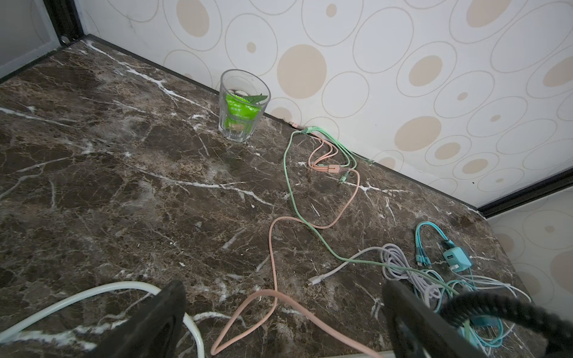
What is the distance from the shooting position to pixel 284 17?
0.36m

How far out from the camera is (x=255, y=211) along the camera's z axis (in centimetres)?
31.6

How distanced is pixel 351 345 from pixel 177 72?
563 millimetres

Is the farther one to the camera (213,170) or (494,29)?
(494,29)

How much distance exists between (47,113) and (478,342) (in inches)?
29.50

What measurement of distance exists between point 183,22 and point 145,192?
31.1 centimetres

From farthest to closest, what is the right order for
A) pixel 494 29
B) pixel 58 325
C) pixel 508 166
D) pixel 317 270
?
pixel 508 166 → pixel 494 29 → pixel 317 270 → pixel 58 325

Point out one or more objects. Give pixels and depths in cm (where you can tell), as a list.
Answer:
- pale green cable (289, 185)
- teal plug (456, 259): 42.7 cm
- glass (243, 106)

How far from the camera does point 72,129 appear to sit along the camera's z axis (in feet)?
0.88

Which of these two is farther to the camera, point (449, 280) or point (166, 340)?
point (449, 280)

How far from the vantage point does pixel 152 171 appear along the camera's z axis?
0.932ft

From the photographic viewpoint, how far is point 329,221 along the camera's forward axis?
1.207 ft

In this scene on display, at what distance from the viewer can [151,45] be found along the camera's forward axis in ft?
1.33

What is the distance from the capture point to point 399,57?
392mm

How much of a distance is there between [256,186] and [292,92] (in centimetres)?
23.9

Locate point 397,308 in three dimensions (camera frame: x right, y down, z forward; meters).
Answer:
(0.047, 0.051, 0.084)

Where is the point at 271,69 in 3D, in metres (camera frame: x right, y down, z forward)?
(-0.027, -0.218, 0.427)

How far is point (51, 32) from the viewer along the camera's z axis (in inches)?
14.52
